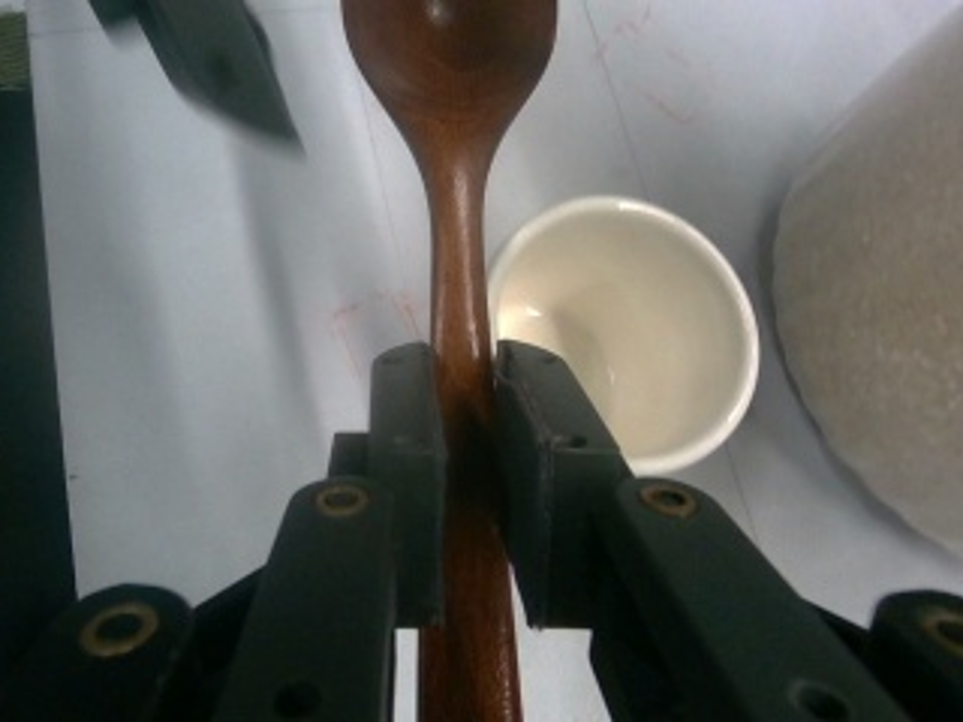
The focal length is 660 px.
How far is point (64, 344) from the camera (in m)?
0.20
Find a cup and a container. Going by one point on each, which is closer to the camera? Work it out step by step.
Cup: at (627, 323), depth ≈ 18.4 cm
Container: at (925, 302), depth ≈ 14.9 cm
Compare the depths: 14.9 < 18.4
Closer: container
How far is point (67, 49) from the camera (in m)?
0.22
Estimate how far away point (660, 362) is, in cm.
17.3
